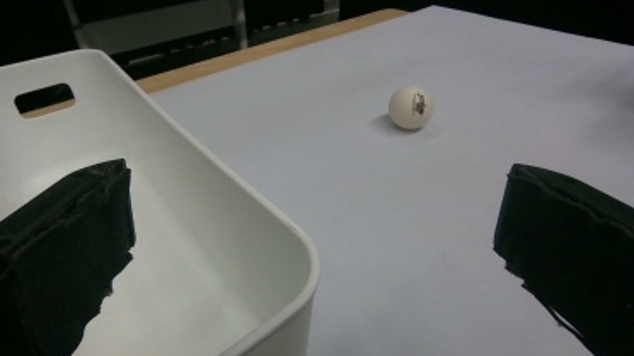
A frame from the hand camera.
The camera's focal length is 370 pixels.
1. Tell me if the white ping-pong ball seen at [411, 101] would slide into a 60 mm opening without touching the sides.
yes
